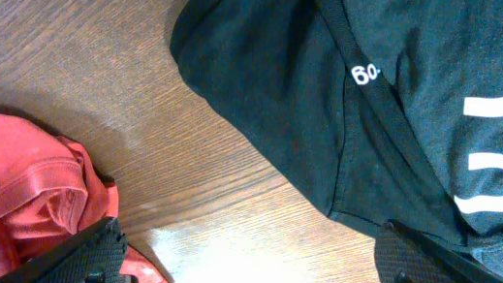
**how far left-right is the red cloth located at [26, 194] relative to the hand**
Should be 6.5 in to the left.

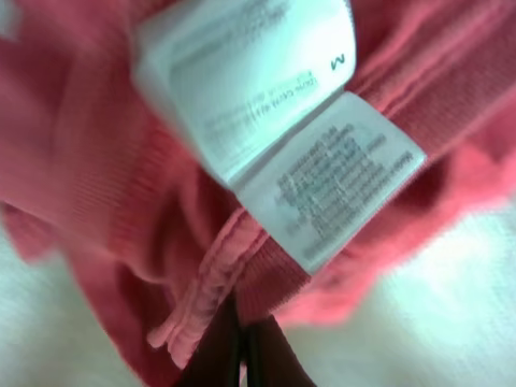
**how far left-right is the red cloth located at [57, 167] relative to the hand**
Should be 3.0 in to the left.

